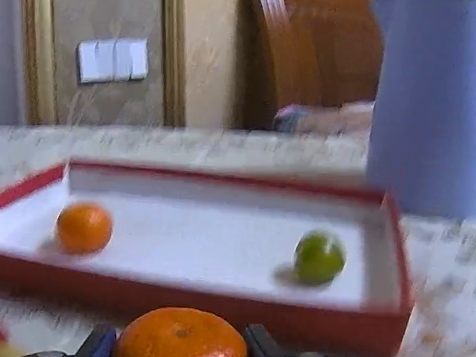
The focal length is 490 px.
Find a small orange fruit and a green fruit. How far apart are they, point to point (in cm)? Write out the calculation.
Small orange fruit: at (86, 224), depth ≈ 35.0 cm
Green fruit: at (320, 253), depth ≈ 30.3 cm
Difference across the image ≈ 16.0 cm
Depth difference = 35.0 - 30.3 = 4.7 cm
Straight-line distance = sqrt(difference across the image^2 + depth difference^2) = sqrt(16.0^2 + 4.7^2) = 16.7 cm
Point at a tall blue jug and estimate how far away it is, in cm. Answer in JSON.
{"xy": [439, 145], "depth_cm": 40.9}
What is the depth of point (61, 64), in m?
1.045
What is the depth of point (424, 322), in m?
0.269
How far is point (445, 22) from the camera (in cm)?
37.7
